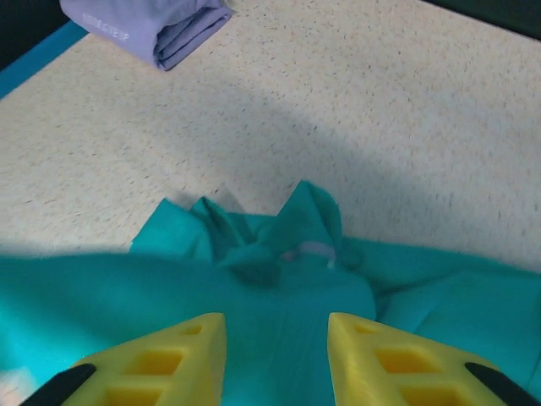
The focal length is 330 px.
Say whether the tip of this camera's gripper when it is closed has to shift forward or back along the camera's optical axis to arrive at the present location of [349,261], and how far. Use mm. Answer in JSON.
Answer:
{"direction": "forward", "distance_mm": 216}

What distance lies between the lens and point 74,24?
57.5 centimetres

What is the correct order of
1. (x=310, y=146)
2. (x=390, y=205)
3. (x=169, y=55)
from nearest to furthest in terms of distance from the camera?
(x=390, y=205), (x=310, y=146), (x=169, y=55)

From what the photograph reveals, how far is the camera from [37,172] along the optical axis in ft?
1.426

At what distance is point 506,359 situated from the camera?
0.828 ft

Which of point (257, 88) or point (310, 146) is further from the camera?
point (257, 88)

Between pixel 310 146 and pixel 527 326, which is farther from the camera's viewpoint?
pixel 310 146

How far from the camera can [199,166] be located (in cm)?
40.2

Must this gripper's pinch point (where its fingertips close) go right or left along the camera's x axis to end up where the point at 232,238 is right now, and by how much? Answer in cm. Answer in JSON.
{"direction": "left", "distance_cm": 4.0}

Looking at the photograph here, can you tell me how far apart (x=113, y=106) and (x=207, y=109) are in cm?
14.2

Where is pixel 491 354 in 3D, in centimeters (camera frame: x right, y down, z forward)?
(17.1, 11.5, 25.5)

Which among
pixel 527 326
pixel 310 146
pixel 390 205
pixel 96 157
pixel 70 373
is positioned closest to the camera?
pixel 70 373

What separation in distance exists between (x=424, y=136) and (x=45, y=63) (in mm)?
592

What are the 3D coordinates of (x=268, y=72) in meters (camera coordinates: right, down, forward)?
(-0.005, -0.184, 0.453)

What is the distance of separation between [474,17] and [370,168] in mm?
281

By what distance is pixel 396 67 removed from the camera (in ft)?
1.394

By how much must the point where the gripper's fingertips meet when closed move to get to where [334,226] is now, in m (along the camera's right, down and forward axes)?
(0.057, -0.016, 0.214)

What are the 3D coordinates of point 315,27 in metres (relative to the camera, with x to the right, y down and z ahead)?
(0.064, -0.259, 0.477)

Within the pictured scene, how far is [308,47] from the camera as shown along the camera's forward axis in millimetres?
461

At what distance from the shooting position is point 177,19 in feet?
1.501

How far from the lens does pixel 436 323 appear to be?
0.883 feet

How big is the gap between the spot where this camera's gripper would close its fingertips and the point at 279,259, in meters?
0.201

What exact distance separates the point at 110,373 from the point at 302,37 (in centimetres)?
49.9

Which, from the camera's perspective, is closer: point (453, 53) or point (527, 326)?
point (527, 326)

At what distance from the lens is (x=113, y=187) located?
40.8 cm

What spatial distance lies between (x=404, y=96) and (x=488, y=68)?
0.110 metres

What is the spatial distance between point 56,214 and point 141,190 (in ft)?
0.363
